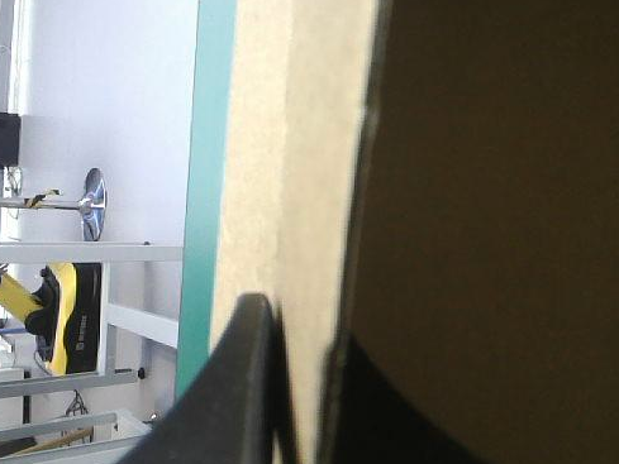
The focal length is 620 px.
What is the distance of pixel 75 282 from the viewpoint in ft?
8.66

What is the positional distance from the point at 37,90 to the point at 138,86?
1.50 metres

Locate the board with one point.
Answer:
(299,156)

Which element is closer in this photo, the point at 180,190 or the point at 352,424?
the point at 352,424

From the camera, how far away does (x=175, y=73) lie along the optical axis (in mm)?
2476

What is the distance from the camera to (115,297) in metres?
2.84

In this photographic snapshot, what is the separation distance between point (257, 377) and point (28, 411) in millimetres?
3810

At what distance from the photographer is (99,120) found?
308.6 centimetres

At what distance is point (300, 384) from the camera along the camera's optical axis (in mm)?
88

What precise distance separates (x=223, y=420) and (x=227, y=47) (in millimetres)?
403

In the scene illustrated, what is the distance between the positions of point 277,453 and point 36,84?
4288 millimetres

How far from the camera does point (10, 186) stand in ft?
13.60

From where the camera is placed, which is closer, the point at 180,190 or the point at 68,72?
the point at 180,190

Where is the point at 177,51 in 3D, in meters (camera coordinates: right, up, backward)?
(-0.531, 0.731, -2.457)

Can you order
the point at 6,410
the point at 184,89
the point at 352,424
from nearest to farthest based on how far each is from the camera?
the point at 352,424
the point at 184,89
the point at 6,410

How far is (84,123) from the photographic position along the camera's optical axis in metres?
3.24

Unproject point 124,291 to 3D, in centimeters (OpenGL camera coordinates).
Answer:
(-81.6, -26.2, -277.1)

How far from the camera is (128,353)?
271.3cm
